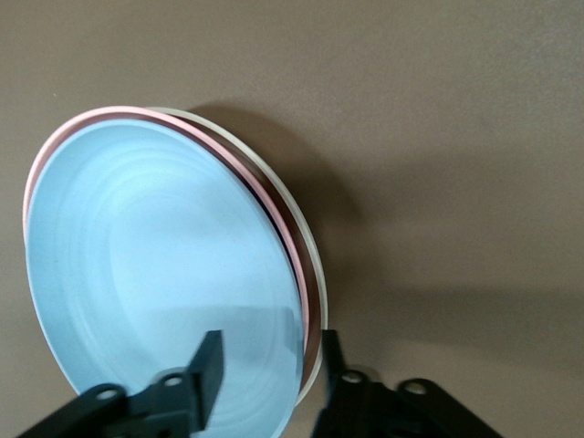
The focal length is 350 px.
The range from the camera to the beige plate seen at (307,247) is 170 mm.
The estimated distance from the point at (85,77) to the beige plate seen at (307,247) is 187 mm.
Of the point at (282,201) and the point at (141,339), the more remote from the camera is the point at (141,339).
